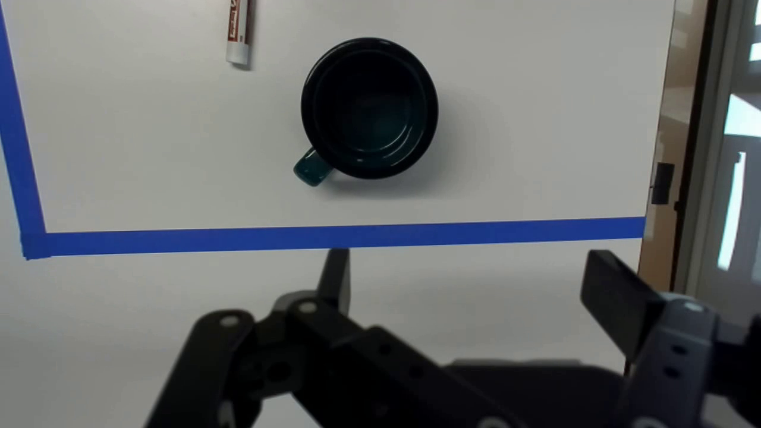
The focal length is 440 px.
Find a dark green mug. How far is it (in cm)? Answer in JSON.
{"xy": [368, 96], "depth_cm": 40.0}
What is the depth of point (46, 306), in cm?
44.2
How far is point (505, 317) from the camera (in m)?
0.482
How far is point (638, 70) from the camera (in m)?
0.421
